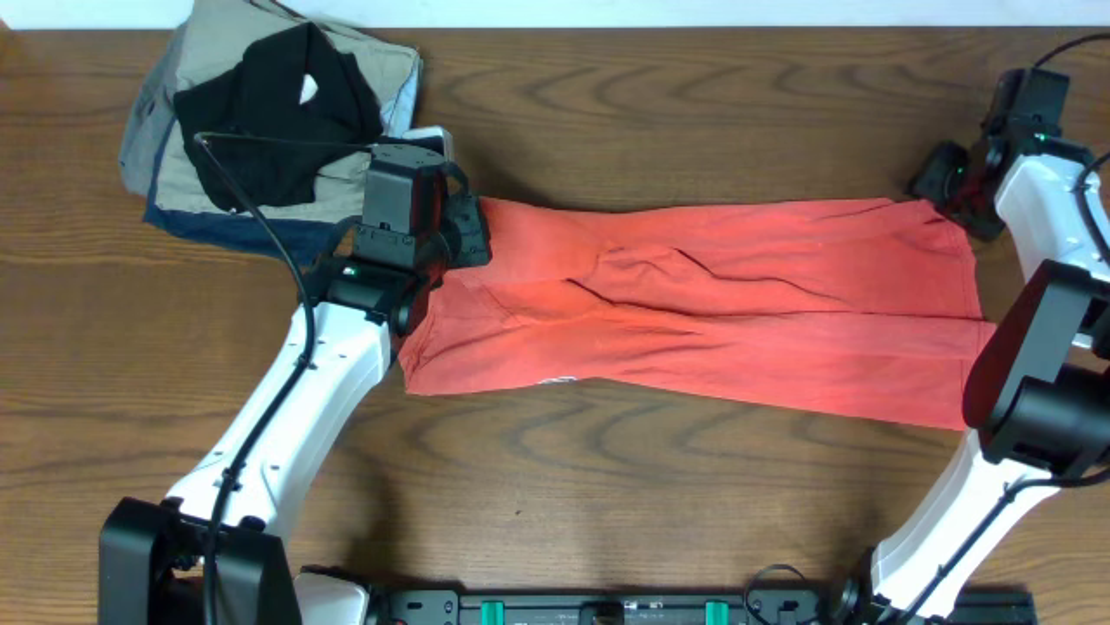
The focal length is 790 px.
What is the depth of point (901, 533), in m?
0.673
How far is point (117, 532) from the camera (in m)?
0.411
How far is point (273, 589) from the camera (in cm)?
42.0
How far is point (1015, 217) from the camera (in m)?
0.641
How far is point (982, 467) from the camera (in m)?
0.558
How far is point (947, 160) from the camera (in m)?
0.848
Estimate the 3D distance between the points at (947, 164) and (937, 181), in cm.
2.1
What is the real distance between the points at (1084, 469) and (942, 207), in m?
0.393
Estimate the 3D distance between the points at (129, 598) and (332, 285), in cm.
23.6
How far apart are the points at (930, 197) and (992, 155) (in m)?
0.175
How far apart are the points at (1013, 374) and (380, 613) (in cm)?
54.6
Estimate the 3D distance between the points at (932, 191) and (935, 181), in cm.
1.2
